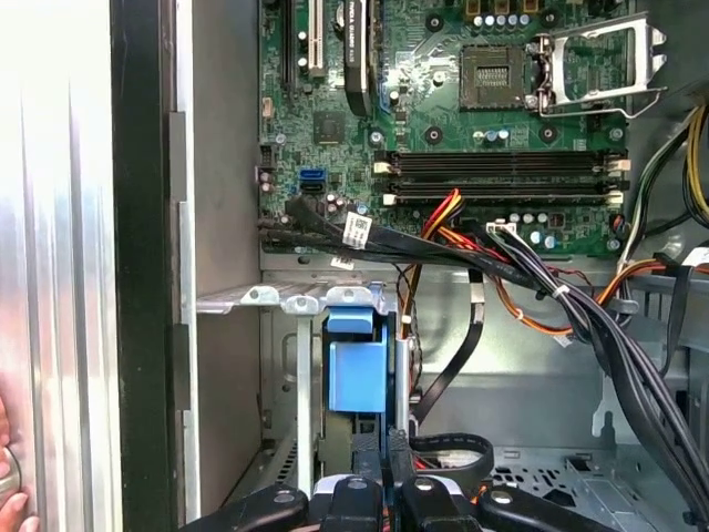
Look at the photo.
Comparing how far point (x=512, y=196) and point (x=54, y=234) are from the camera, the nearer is point (x=512, y=196).
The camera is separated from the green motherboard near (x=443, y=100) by 0.29 m.
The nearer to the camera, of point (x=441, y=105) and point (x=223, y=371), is point (x=223, y=371).
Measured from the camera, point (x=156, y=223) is 0.15 m away.
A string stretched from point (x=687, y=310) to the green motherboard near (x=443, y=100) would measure 0.19 m.
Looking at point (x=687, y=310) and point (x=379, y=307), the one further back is point (x=687, y=310).
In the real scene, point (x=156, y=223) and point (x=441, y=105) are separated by 0.21 m, point to point.
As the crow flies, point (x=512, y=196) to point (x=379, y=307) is 0.15 m.
